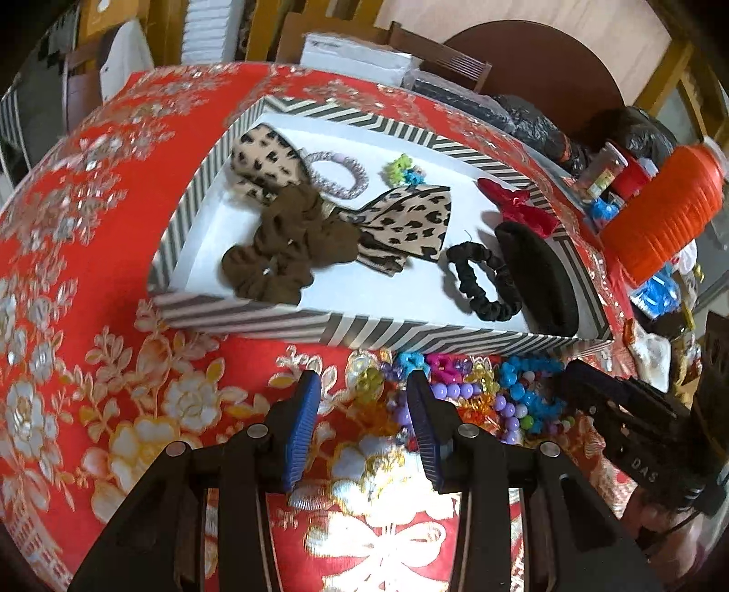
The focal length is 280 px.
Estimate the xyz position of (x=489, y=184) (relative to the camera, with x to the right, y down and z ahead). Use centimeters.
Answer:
(14.1, -13.8, 27.6)

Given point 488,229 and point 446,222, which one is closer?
point 446,222

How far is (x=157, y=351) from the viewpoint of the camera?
0.109 meters

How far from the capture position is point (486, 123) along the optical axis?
55.4 cm

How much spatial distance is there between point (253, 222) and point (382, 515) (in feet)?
0.588

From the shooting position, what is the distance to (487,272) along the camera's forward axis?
0.208 metres

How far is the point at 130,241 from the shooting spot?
0.428 feet

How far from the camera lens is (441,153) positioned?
0.265m

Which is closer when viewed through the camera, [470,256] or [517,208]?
[470,256]

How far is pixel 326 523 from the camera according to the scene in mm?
95

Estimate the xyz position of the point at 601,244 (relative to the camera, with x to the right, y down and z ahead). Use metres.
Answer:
(0.393, -0.102, 0.335)

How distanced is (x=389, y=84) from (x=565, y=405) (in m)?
0.720

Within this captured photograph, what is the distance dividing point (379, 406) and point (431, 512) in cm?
6.3

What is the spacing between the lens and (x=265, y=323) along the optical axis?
110mm

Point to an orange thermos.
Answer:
[661, 219]

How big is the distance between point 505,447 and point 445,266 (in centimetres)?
14.5

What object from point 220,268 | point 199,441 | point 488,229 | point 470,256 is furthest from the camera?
point 488,229

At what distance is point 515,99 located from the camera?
63.2 cm

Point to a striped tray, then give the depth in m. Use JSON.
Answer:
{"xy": [255, 314], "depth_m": 0.104}
